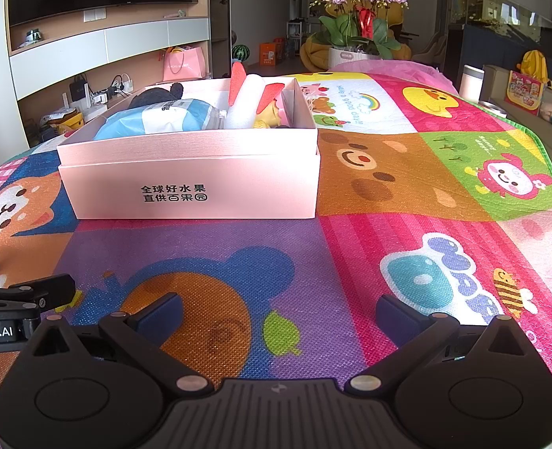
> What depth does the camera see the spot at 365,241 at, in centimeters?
Approximately 19.5 cm.
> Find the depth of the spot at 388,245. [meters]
Maybe 0.193 m.
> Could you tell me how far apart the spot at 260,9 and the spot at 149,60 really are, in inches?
The distance is about 101.2 in.
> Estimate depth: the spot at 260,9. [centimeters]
It's about 340.9 cm away.
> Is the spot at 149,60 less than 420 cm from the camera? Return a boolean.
true
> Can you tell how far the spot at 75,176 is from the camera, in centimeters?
The spot at 75,176 sits about 18.6 cm away.
